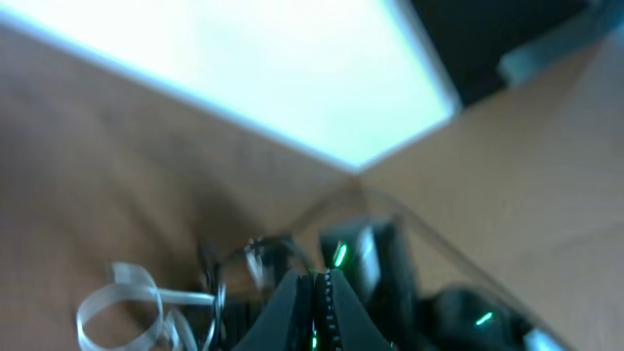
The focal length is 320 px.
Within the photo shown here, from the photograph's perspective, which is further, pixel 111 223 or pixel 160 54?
pixel 160 54

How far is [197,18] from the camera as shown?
1.457ft

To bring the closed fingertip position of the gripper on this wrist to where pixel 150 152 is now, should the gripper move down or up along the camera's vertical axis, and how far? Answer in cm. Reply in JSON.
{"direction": "up", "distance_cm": 6.8}

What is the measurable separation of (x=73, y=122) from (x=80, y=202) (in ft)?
0.35

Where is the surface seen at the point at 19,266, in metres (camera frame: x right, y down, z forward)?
(-0.269, 0.083, 0.286)

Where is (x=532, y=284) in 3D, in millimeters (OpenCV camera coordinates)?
(539, 267, 773)

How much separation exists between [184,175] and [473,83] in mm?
741

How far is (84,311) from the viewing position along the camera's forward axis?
31.0 centimetres

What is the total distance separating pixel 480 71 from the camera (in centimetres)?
78.5

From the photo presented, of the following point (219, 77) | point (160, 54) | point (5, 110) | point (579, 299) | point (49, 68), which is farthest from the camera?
point (579, 299)

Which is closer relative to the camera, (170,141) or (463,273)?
(170,141)

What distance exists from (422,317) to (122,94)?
0.48 meters

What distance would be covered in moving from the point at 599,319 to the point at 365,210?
23.90 inches

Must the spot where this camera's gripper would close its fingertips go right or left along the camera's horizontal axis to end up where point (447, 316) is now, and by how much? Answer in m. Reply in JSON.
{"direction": "right", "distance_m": 0.095}

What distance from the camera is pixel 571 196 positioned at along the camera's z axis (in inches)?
30.04

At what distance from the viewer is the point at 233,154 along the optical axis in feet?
1.99

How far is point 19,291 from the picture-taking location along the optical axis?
0.28m

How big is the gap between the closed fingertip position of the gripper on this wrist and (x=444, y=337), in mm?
158

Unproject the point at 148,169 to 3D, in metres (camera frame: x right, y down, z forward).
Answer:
(-0.231, -0.010, 0.439)

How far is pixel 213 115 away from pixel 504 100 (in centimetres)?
78.9

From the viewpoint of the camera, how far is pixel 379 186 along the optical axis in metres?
1.04

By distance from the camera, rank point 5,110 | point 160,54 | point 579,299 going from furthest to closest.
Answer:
point 579,299, point 160,54, point 5,110

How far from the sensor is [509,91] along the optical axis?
0.89 meters

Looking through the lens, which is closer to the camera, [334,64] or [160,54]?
[160,54]

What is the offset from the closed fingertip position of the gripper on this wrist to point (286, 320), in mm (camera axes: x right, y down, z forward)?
(-5, -4, -31)

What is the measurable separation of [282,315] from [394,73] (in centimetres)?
69.3

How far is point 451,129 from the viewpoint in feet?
3.12
